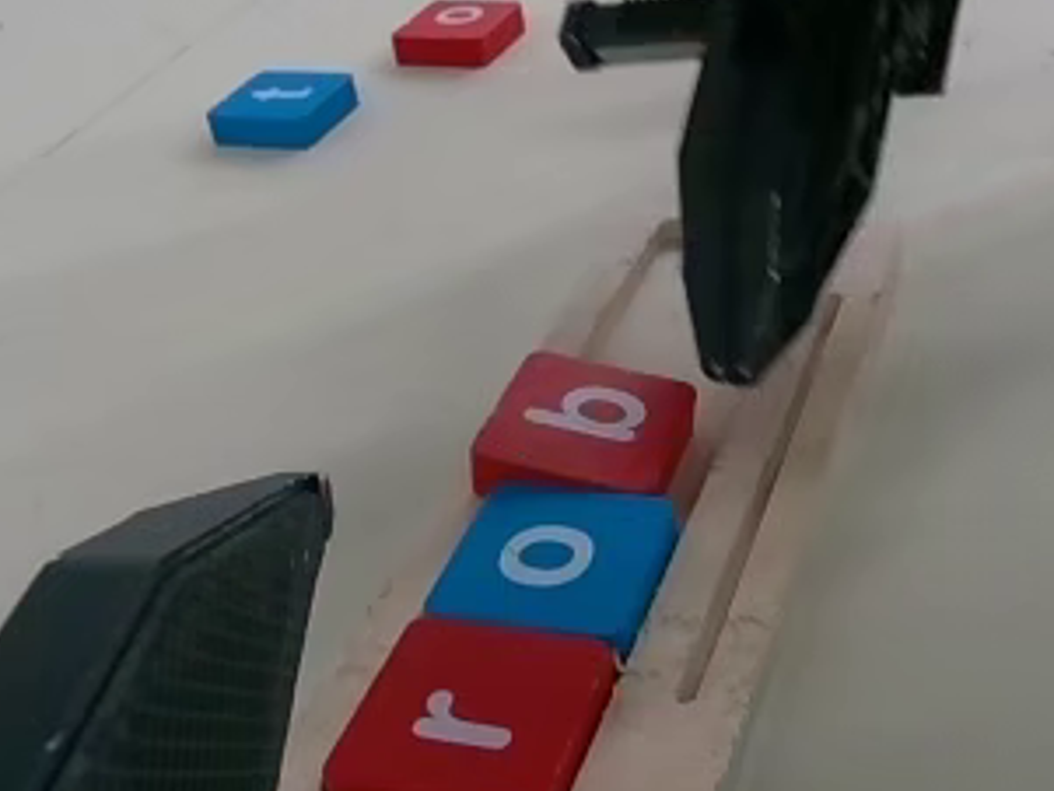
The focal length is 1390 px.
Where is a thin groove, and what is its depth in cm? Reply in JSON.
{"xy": [796, 404], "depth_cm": 22.9}
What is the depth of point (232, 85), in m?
0.414
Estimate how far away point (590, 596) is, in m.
0.193
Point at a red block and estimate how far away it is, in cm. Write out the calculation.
Position in the image: (470, 733)
Edges: (362, 702), (586, 746)
Size in pixels = √((586 - 362)² + (746 - 702)²) = 228 px
Actual size ≈ 3.0 cm
Depth = focal length × actual size / size in pixels = 1390 × 3.0 / 228 = 18.3 cm
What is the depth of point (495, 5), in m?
0.427
